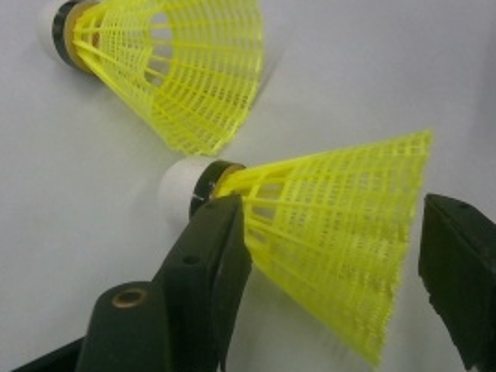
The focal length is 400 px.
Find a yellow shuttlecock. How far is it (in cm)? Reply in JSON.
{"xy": [184, 80], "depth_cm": 16.3}
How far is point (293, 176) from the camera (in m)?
0.103
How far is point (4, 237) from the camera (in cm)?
13.0
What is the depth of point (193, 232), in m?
0.081
